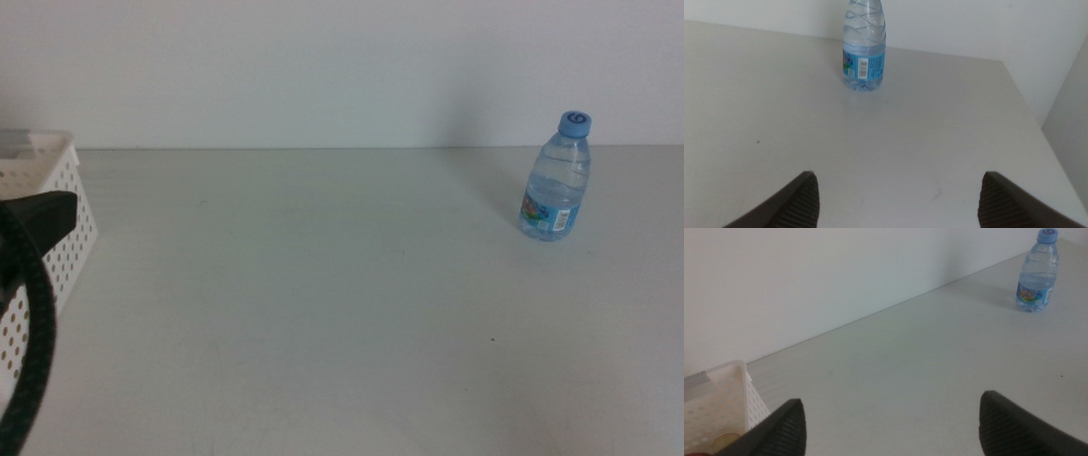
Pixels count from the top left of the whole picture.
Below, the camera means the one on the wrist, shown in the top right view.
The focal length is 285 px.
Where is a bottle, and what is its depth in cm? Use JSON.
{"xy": [864, 53], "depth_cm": 40.7}
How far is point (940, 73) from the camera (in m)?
0.540
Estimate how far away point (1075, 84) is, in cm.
57.0
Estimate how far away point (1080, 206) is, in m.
0.298
